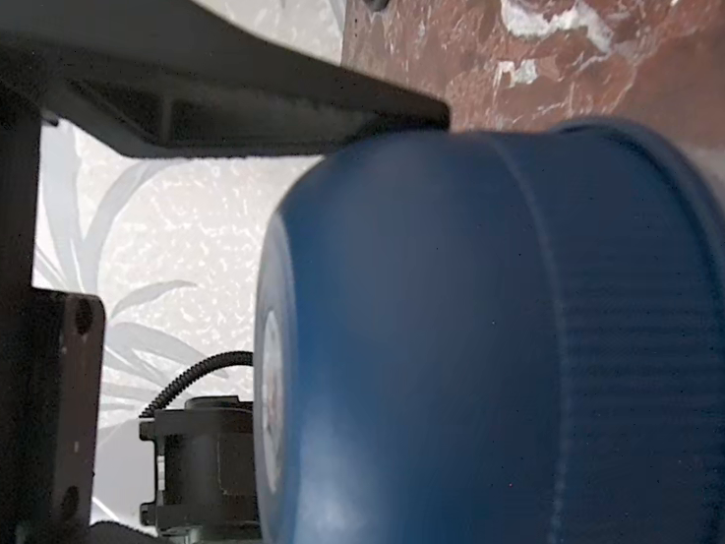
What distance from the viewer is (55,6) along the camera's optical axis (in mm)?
97

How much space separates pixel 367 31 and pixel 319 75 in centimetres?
41.9

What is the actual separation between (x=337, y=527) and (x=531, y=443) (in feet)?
0.088

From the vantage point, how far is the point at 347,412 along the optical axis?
3.27 inches

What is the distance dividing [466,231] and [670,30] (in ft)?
0.459

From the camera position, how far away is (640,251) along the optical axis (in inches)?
3.47

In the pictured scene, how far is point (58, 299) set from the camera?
0.461 feet

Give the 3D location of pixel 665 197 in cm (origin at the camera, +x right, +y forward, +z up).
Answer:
(4.1, 9.5, 0.8)

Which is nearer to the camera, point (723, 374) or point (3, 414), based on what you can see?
point (723, 374)

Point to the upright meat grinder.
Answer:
(580, 399)

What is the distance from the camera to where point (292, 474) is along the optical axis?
0.296 feet

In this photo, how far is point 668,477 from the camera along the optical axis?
0.266 ft

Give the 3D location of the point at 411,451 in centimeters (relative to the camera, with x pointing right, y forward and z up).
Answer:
(0.6, 7.9, -2.1)

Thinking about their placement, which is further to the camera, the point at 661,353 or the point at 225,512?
the point at 225,512

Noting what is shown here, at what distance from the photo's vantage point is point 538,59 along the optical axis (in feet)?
0.870

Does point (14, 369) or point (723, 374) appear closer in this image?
point (723, 374)

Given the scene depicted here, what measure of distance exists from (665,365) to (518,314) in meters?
0.019

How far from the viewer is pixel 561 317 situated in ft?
0.269
